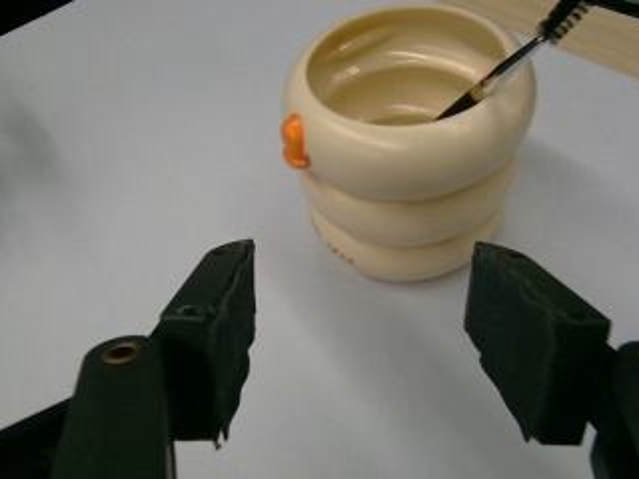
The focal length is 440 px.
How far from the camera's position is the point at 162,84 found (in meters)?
0.362

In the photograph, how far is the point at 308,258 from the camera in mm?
242

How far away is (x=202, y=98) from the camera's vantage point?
0.339m

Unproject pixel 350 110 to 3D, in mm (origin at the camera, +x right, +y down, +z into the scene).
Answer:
(16, -67, 227)

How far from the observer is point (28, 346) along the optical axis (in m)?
0.246

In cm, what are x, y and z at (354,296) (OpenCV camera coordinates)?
(1.8, 2.9, 22.4)

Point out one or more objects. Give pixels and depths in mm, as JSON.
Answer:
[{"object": "cup", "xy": [410, 150], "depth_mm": 154}, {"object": "brush", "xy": [498, 76], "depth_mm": 154}]

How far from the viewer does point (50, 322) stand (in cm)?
25.2

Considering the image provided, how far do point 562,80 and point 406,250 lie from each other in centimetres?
18.4

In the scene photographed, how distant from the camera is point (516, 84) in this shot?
161 millimetres

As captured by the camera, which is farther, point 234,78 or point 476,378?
point 234,78

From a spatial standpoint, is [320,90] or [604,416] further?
[320,90]

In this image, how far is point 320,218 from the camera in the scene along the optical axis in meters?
0.217

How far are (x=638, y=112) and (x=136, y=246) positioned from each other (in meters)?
0.318

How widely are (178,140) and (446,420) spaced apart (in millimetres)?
254

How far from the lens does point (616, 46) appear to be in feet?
1.090

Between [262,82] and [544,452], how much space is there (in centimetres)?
29.6

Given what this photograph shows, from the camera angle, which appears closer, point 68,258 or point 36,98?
point 68,258
